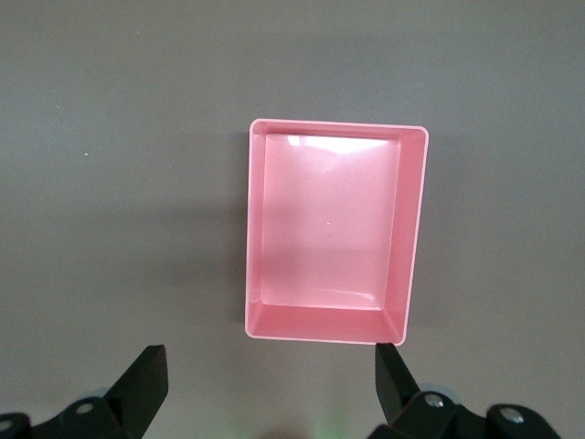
How far into the scene is pixel x=291, y=78, counting from the camera? [metres] No need to be exact.
Answer: The depth at pixel x=291, y=78 is 0.56 meters.
Where along the depth axis is pixel x=277, y=69, counting from the camera? [metres] No need to be exact.
Answer: In camera coordinates, pixel x=277, y=69 has a depth of 0.56 meters.
Let me know the depth of pixel x=394, y=216. [metres] No need to be exact.
Answer: The depth at pixel x=394, y=216 is 0.59 meters.
